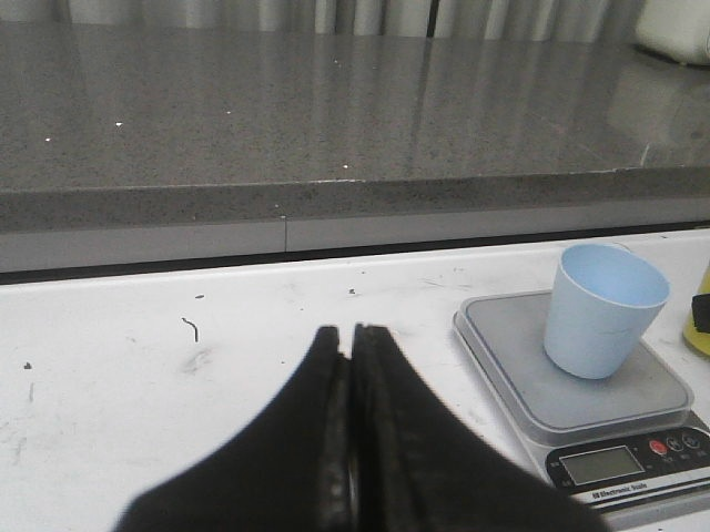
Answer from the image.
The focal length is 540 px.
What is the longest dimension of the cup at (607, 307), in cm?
10.1 centimeters.
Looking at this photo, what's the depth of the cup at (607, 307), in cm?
36.6 centimeters.
